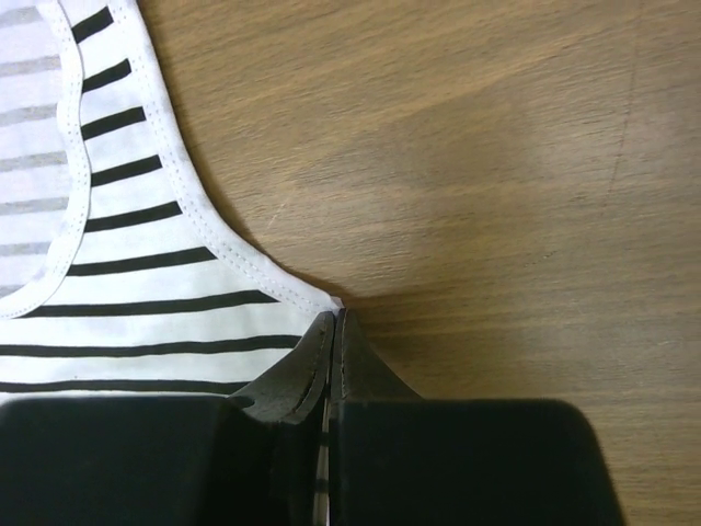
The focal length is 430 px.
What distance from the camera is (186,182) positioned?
15.7cm

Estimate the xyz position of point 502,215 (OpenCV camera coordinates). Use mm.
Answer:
(46, -15, 132)

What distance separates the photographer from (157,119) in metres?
0.155

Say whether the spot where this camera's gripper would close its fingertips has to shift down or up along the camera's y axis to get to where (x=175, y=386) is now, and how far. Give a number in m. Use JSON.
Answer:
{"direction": "down", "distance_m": 0.031}

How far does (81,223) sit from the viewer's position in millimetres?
174

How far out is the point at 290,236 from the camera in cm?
15.2

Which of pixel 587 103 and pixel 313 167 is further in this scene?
pixel 313 167

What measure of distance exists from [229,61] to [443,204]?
86mm

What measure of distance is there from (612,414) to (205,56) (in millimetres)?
178

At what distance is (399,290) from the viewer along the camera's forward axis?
14.6 centimetres

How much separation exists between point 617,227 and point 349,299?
0.085m

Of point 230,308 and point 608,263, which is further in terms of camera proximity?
point 230,308

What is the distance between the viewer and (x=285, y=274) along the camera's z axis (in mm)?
154

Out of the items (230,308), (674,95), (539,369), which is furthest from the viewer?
(230,308)

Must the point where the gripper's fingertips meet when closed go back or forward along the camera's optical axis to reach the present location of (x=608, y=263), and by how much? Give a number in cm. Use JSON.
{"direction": "back", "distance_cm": 2.3}

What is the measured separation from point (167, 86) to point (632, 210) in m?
0.157

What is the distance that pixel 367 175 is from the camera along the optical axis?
14.1 cm

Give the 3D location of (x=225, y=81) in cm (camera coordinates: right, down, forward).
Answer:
(-4.4, -6.3, 14.7)

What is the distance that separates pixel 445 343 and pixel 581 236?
0.175 feet

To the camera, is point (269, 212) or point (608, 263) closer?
point (608, 263)

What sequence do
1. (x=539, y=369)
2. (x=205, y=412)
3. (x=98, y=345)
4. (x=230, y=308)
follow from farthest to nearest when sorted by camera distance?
(x=98, y=345) > (x=230, y=308) > (x=539, y=369) > (x=205, y=412)

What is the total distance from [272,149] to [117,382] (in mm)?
124

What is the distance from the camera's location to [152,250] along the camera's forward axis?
0.168m

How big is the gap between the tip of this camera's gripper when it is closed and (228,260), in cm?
4.7

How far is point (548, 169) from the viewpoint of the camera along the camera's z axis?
12.6cm

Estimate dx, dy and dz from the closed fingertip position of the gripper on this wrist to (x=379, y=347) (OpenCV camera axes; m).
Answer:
(0.015, 0.009, 0.003)

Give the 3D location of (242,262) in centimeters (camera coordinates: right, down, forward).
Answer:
(-4.0, -0.1, 15.8)
